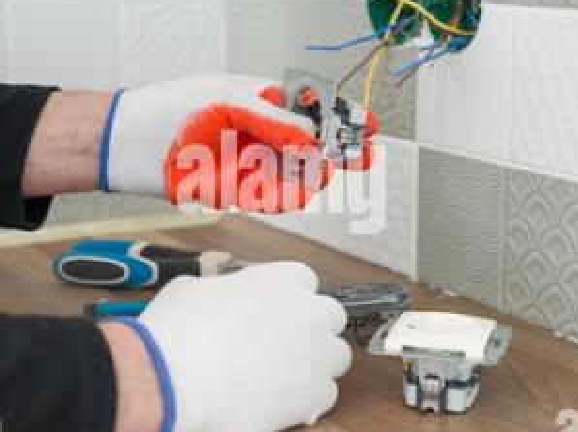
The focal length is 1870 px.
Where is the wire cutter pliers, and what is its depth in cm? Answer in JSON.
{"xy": [138, 264], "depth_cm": 127.7}
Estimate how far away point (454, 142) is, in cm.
126.5
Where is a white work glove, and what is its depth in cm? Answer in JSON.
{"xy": [200, 126], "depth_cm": 120.7}
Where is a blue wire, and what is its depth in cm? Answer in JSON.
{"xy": [359, 39], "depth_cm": 133.4}
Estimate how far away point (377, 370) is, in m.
1.12
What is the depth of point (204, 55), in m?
1.53
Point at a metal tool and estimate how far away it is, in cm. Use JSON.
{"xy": [346, 295], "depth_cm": 116.3}
